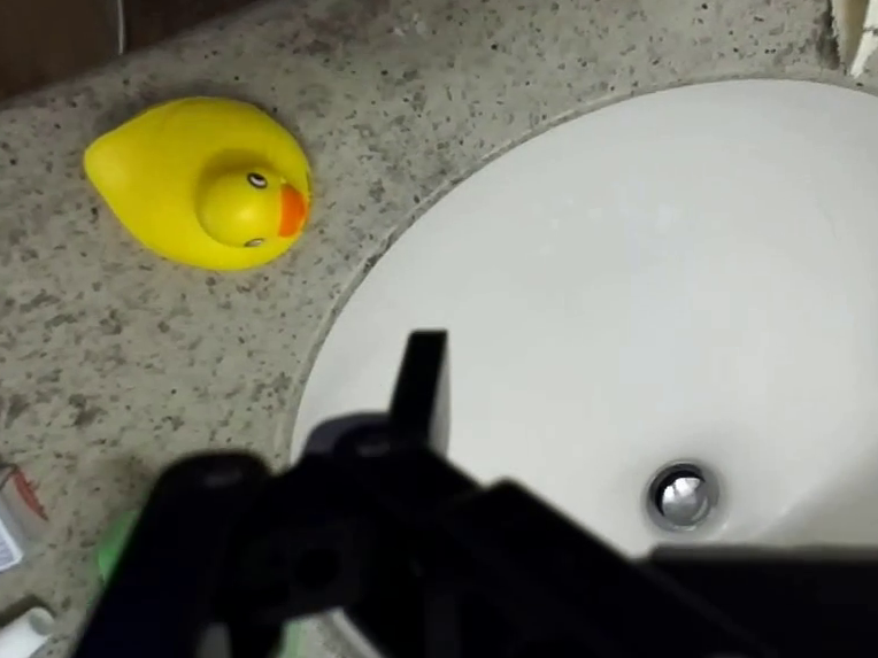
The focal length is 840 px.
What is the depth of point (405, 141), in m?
0.390
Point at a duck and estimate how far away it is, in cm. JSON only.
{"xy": [200, 168], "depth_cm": 34.2}
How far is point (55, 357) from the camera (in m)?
0.381
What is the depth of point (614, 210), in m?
0.422
